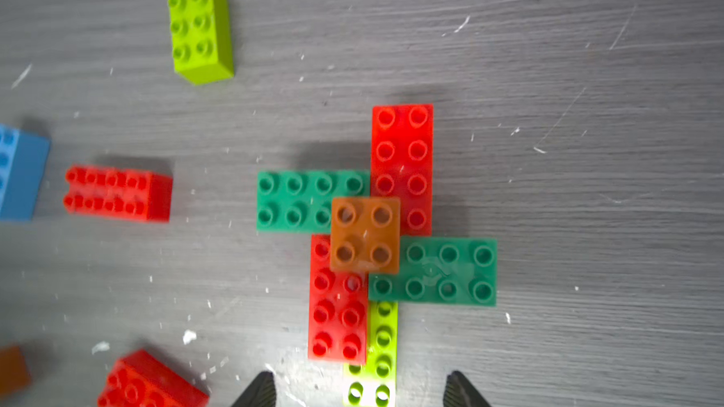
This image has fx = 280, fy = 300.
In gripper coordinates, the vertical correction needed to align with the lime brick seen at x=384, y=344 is 0.038 m down.
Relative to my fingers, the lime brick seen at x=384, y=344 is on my right.
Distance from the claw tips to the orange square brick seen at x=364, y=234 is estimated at 0.056 m.
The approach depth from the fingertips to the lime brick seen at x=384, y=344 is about 0.050 m.
